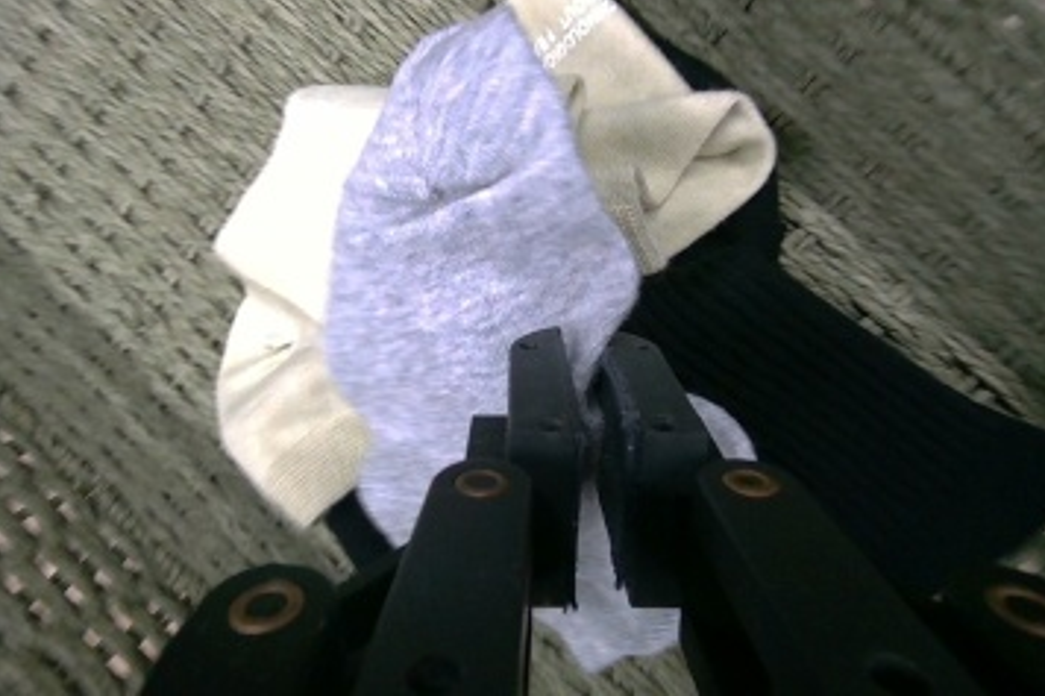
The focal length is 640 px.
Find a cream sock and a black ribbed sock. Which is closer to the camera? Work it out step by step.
Cream sock: at (274, 389), depth ≈ 15.7 cm
Black ribbed sock: at (852, 433), depth ≈ 13.2 cm
Compare the depths: 13.2 < 15.7
Closer to the camera: black ribbed sock
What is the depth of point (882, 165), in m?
0.151
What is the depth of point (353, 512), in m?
0.155
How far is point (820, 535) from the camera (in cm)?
6.2
